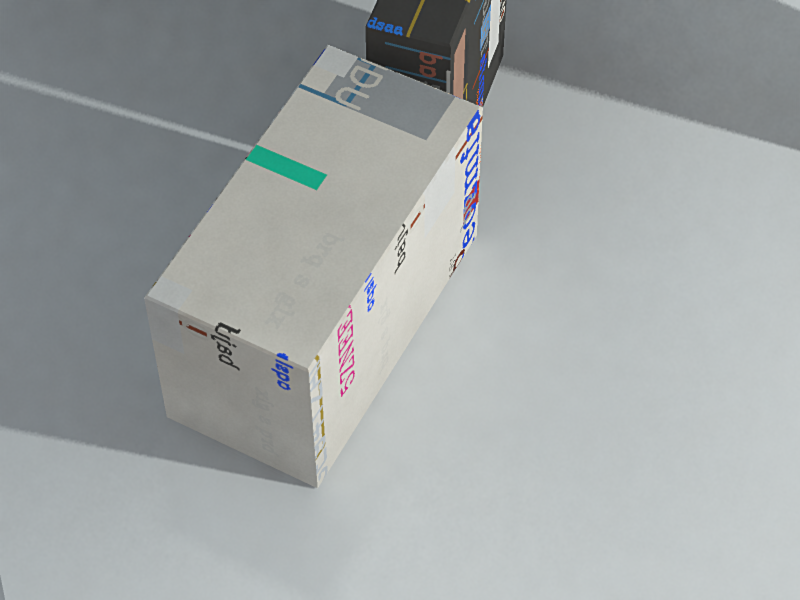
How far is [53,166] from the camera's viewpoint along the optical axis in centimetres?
77.7

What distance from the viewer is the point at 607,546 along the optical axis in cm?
68.6

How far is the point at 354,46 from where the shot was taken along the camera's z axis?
810mm

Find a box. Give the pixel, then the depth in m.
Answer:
(317,263), 0.658 m

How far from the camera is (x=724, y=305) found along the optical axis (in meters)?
0.740

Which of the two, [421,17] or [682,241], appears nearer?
[421,17]

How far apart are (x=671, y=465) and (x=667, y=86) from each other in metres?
0.170

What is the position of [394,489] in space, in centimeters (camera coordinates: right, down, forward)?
(-0.2, 6.5, 69.8)

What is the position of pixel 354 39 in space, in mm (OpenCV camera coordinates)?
(-18, -104, 812)

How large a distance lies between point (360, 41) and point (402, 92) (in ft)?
0.390

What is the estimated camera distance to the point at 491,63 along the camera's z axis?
0.783 meters

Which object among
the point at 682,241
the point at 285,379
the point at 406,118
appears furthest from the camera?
the point at 682,241

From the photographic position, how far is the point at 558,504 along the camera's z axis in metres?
0.695

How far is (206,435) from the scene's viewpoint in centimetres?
70.9

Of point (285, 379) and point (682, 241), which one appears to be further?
point (682, 241)

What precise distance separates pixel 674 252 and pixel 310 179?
0.153 m

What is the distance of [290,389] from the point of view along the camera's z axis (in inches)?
25.62

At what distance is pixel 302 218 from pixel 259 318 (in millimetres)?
41
